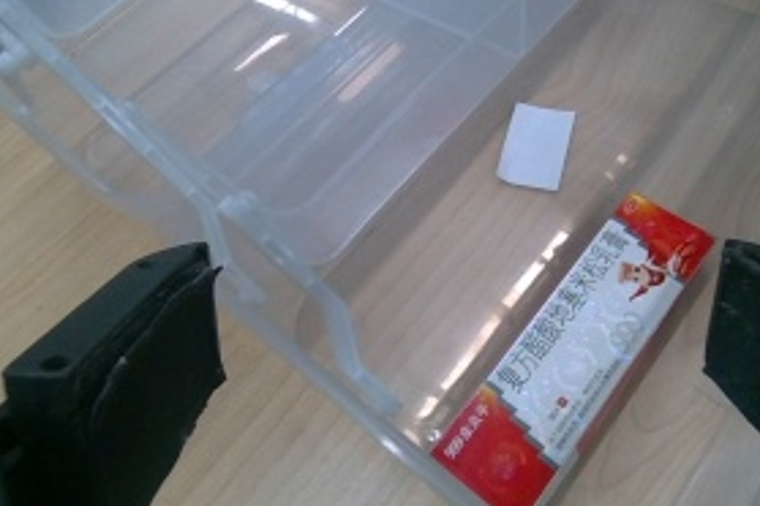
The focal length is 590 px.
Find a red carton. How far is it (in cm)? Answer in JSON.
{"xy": [576, 360], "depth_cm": 22.0}
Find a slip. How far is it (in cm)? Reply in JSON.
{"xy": [537, 145], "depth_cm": 30.2}
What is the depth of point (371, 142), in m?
0.323
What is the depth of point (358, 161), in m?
0.318
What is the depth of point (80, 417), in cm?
6.2
